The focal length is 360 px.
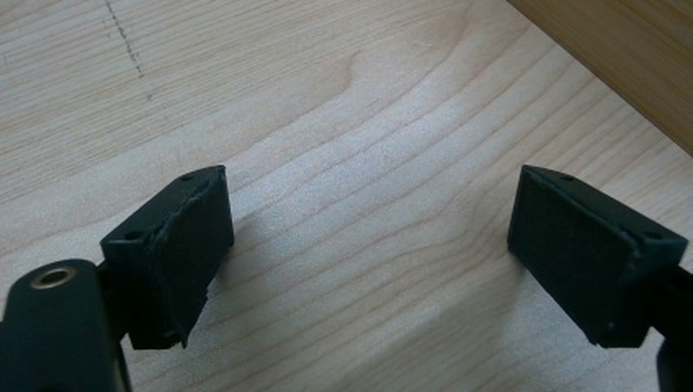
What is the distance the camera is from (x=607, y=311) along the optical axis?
67 mm

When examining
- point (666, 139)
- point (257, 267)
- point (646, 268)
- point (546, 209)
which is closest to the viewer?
point (646, 268)

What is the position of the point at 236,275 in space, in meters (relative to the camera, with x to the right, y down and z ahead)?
(-0.032, 0.023, 0.104)

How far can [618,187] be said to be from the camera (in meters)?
0.118

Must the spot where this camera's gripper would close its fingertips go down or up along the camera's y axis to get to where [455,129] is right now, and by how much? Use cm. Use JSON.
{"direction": "up", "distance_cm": 2.6}

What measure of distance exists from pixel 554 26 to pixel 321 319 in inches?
5.72

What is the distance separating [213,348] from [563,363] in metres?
0.095

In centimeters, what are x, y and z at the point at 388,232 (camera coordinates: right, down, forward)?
(1.3, 1.1, 11.0)

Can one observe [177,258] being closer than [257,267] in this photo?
Yes

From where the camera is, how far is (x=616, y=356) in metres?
0.094

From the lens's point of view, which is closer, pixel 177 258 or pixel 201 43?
pixel 177 258

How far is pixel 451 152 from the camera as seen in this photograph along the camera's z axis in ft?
0.401

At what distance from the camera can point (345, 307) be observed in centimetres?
10.0

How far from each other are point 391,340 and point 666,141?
0.122 meters

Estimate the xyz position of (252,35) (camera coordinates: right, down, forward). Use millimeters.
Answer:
(-38, -65, 142)

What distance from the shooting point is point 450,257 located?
10.7cm

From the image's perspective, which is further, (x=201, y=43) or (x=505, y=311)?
(x=201, y=43)

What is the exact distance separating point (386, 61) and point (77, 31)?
12.0 centimetres

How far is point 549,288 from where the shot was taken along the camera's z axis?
0.084 m

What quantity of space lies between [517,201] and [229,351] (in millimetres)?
87

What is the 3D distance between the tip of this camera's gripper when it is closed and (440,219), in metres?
0.020

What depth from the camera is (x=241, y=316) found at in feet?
0.325

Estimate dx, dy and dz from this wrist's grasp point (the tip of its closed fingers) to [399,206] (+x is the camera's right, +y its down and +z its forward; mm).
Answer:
(7, 1, 2)

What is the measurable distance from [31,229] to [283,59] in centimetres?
10.0

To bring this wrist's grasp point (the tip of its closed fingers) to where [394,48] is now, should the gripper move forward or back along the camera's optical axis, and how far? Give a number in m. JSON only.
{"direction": "forward", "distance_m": 0.030}

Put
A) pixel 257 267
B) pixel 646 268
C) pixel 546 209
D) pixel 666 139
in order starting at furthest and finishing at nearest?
pixel 666 139 → pixel 257 267 → pixel 546 209 → pixel 646 268

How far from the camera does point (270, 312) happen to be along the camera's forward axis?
100 mm
